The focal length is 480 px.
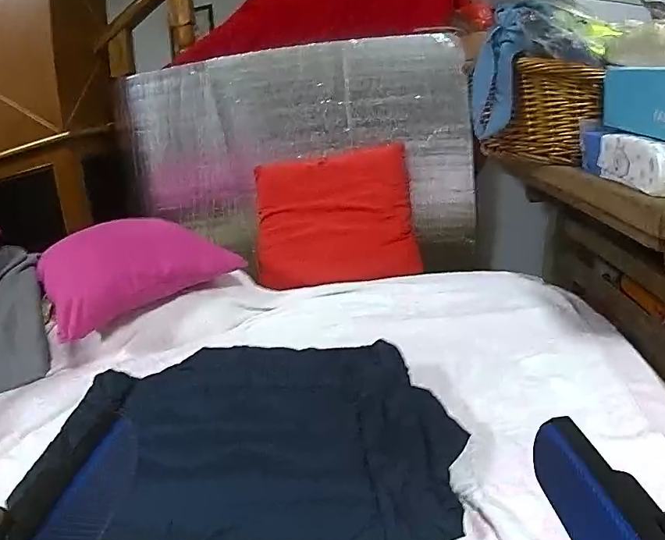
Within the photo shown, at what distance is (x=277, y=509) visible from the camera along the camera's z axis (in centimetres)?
41.2

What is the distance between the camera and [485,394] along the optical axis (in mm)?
630

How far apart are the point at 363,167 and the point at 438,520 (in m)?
0.997

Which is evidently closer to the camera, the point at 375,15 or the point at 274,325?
the point at 274,325

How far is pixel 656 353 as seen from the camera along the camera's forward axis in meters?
0.844

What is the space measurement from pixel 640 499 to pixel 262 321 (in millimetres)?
896

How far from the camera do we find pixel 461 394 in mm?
636

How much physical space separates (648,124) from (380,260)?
2.272ft

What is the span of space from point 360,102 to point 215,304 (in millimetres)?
674

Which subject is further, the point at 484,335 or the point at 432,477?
the point at 484,335

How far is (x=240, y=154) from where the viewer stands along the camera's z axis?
51.87 inches

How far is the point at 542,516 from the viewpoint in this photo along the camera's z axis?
1.352 ft

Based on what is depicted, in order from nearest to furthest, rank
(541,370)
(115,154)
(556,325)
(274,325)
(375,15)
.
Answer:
(541,370) < (556,325) < (274,325) < (375,15) < (115,154)

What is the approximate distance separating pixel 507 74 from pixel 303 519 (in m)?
0.835

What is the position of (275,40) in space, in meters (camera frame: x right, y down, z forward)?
(-0.154, -0.628, 1.198)

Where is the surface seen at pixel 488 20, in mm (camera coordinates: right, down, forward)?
(331, -531, 883)

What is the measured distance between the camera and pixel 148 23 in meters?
1.321

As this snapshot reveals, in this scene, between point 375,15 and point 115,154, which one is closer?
point 375,15

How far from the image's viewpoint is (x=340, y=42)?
3.873 feet

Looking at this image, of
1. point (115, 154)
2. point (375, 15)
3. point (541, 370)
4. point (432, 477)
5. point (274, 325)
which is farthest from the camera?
point (115, 154)

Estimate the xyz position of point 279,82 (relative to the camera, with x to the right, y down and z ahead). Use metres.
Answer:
(-0.143, -0.511, 1.231)

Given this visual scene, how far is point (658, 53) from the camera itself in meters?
0.594

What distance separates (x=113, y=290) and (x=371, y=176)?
71.1 centimetres
